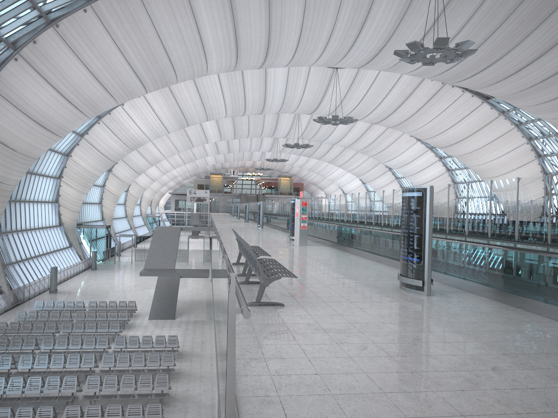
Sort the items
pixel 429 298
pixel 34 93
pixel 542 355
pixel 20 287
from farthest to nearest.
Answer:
pixel 20 287 > pixel 34 93 > pixel 429 298 > pixel 542 355

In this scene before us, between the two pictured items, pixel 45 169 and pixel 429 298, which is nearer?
pixel 429 298

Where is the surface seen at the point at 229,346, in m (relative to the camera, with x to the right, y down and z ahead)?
(-0.26, 0.73, 2.55)

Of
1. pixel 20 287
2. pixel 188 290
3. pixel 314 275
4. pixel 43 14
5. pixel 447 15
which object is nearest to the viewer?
pixel 314 275

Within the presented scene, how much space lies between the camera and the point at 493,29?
29.1 m

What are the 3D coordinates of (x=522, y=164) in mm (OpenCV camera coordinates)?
(25506, -4702, 50546)

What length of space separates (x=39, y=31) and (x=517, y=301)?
2455cm

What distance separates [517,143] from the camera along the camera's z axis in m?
49.1

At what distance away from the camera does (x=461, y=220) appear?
40.1 feet

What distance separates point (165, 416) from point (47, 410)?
339cm

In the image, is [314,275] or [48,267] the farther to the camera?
[48,267]

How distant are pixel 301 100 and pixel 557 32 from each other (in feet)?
79.3

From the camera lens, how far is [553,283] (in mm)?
6781

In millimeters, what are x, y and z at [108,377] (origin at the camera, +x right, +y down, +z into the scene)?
(-5469, 5434, 15519)

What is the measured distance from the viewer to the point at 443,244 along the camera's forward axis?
9984 millimetres

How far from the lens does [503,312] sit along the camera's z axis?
7.06m

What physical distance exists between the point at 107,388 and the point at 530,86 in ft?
108

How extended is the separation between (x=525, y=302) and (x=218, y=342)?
520 cm

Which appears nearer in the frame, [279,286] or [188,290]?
[279,286]

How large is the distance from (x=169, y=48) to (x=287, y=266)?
20.1 metres

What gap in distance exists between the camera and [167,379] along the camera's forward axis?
15750 millimetres

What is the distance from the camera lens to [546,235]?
30.0 feet

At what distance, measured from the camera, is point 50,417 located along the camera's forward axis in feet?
42.4
